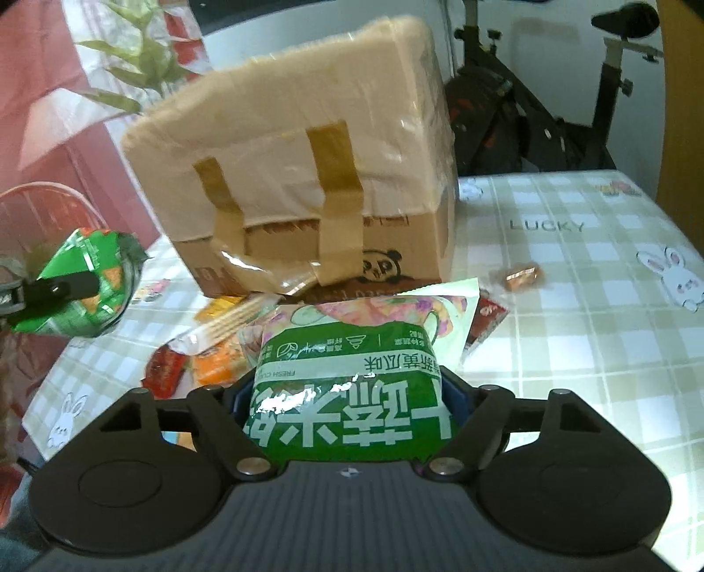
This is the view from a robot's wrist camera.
larger camera distance the surface at [593, 184] or the surface at [249, 90]: The surface at [593, 184].
viewer distance to the surface at [609, 339]: 7.6 inches.
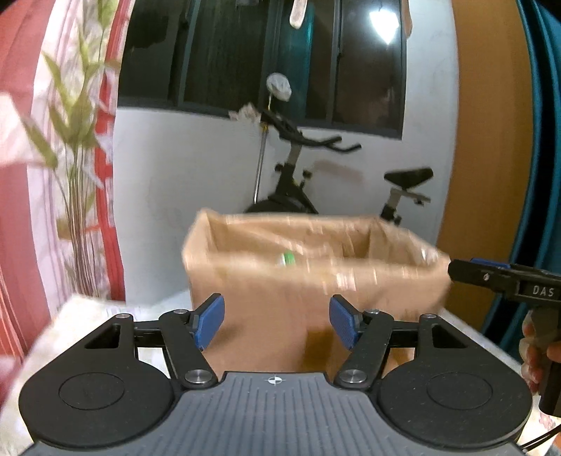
larger camera distance the surface at [409, 162] or the surface at [289, 24]: The surface at [289, 24].
viewer distance to the surface at [312, 347]: 9.6 inches.
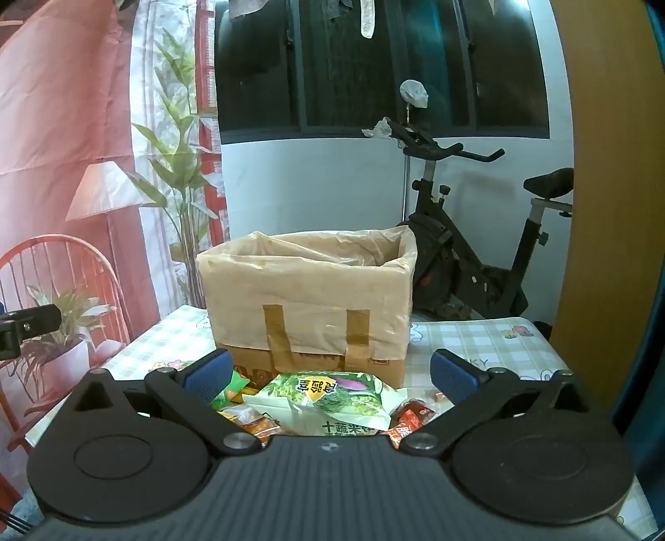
larger camera distance the surface at [316, 401] or the surface at [132, 177]: The surface at [132, 177].
viewer distance to the surface at [350, 262]: 22.0 inches.
